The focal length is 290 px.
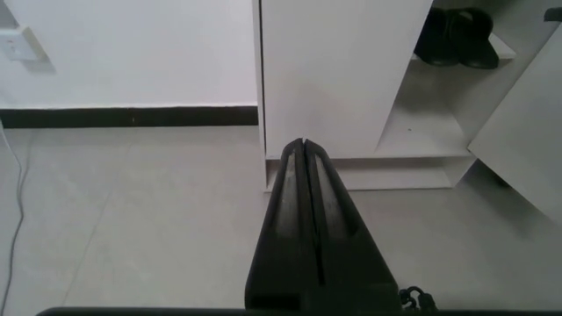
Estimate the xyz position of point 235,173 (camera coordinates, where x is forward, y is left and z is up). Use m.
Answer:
(0.818, 0.121, -0.033)

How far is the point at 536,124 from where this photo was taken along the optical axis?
53.8 cm

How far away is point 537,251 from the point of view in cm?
69.5

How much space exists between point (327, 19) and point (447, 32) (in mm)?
317

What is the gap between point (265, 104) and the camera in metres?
0.546

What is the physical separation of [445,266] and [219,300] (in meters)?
0.531

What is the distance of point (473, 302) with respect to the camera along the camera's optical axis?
2.024 ft

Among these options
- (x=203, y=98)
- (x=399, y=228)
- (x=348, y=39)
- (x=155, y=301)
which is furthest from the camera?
(x=203, y=98)

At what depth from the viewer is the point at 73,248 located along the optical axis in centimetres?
67.2

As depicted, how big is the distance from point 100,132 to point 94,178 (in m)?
0.178

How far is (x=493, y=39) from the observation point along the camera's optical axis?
0.596 metres

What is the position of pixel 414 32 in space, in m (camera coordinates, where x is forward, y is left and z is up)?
(0.455, -0.222, 0.211)

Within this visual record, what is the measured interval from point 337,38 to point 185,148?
581 millimetres

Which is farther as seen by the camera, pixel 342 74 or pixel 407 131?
pixel 407 131

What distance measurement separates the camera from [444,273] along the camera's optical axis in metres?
0.657

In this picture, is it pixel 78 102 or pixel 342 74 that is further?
pixel 78 102

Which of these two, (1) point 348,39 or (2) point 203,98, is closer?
(1) point 348,39

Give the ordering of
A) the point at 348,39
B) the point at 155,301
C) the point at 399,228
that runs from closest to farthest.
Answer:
1. the point at 348,39
2. the point at 155,301
3. the point at 399,228

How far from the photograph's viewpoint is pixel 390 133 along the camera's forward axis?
0.726 meters

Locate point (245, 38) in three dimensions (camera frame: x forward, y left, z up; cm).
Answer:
(73.3, 8.4, 32.0)

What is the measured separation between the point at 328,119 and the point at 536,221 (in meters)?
0.663

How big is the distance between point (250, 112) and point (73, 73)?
1.652ft

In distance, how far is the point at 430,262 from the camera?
673 mm
